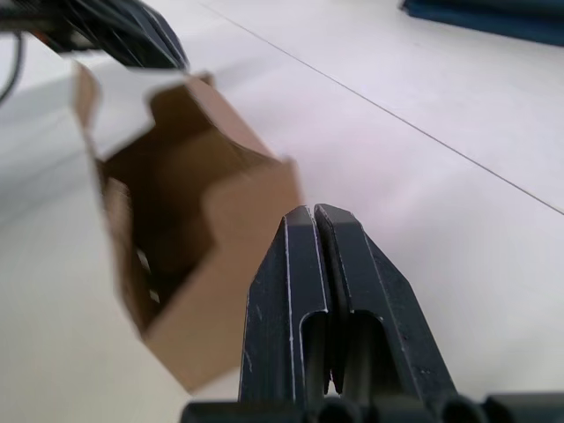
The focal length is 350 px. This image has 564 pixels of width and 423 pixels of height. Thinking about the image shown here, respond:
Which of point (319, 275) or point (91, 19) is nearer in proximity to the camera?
point (319, 275)

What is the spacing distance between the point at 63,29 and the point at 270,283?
0.199m

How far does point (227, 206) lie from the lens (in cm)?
10.0

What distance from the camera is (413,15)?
42.7cm

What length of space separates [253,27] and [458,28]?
0.828 feet

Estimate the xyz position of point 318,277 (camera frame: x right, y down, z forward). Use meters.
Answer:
(0.006, 0.013, 0.065)

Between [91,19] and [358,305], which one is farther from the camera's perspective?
[91,19]

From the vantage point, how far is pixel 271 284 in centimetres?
6.6

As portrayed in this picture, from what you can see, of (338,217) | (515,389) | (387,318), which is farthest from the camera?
(515,389)

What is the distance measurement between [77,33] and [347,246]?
0.199m

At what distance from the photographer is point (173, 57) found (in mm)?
175

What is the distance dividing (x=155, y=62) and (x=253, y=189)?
4.62 inches

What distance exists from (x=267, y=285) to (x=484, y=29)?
0.440 meters

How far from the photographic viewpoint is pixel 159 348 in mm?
120

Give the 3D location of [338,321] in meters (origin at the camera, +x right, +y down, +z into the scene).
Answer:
(0.010, 0.020, 0.062)

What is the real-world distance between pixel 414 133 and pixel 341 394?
256mm

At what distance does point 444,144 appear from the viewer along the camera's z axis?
0.270 metres

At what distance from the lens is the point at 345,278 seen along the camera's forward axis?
0.064 m

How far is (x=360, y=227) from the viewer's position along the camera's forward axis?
0.077m

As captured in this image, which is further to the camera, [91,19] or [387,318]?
[91,19]

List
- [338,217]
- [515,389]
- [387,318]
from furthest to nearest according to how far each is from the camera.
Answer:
[515,389] → [338,217] → [387,318]

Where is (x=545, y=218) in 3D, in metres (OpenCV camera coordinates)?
(0.166, 0.006, 0.219)

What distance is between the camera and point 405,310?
62mm
